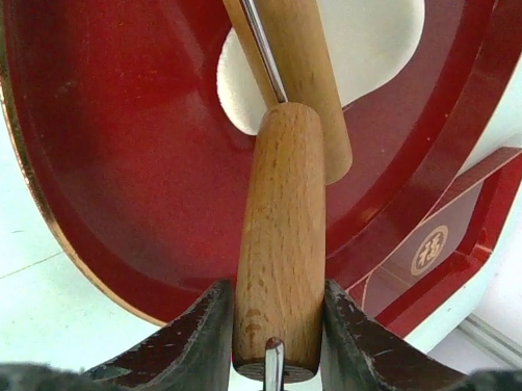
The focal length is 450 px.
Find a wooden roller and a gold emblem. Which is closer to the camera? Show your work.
Wooden roller: pixel (279, 290), depth ≈ 11.9 cm
Gold emblem: pixel (428, 251), depth ≈ 42.9 cm
Comparison: 11.9 < 42.9
Closer: wooden roller
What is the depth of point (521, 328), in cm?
65.5
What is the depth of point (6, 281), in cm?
16.8
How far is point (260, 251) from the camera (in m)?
0.13
